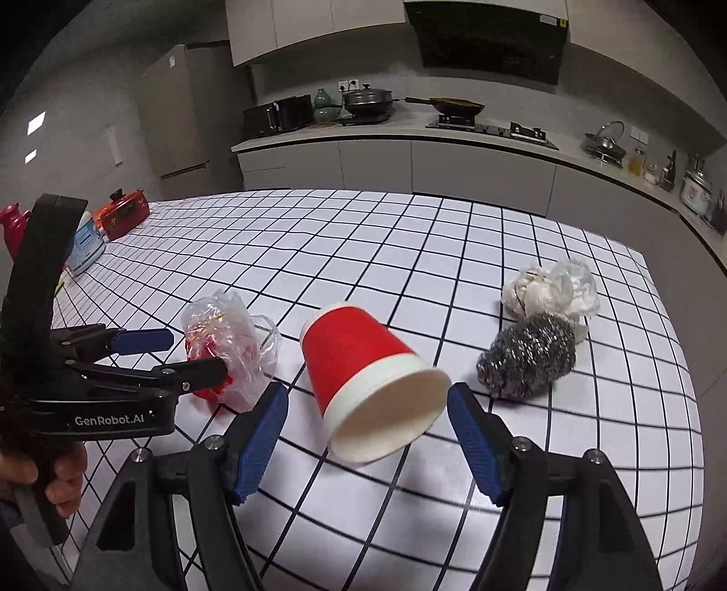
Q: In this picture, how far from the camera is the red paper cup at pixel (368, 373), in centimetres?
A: The distance from the camera to the red paper cup at pixel (368, 373) is 11.8 cm.
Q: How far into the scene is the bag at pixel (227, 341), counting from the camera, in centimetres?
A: From where the picture was taken, the bag at pixel (227, 341) is about 16.4 cm away.
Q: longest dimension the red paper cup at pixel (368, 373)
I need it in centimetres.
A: Along its longest axis, the red paper cup at pixel (368, 373) measures 9.1 cm.
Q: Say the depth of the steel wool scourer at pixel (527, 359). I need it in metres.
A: The distance from the camera to the steel wool scourer at pixel (527, 359) is 0.145 m.
